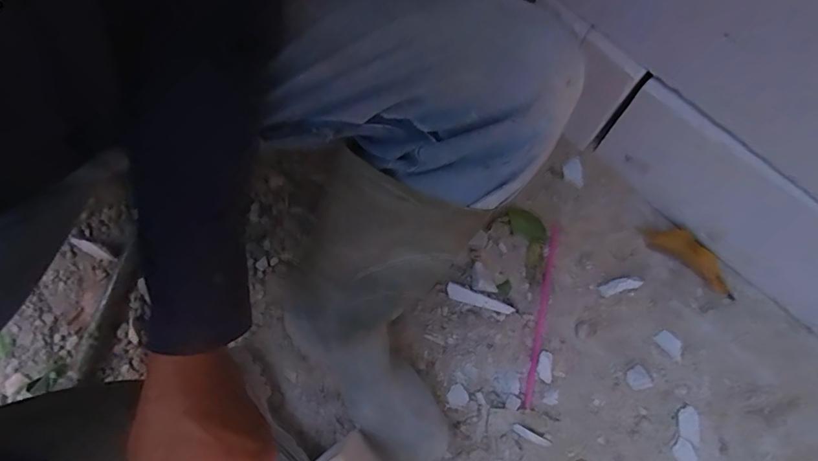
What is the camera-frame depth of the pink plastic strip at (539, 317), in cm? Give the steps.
Edges: (556, 224), (526, 410)
Actual size across the line of sight: about 25.3 cm
Size in pixels = sqrt((556 - 526)^2 + (410 - 224)^2) = 188 px
Focal length: about 480 px
Depth = focal length * actual size / size in pixels = 480 * 25.3 / 188 = 64.6 cm
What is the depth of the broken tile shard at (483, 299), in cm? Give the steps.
Edges: (447, 286), (513, 312)
Actual size across the line of sight: about 9.5 cm
Size in pixels = sqrt((513 - 447)^2 + (312 - 286)^2) = 71 px
Depth = focal length * actual size / size in pixels = 480 * 9.5 / 71 = 64.2 cm
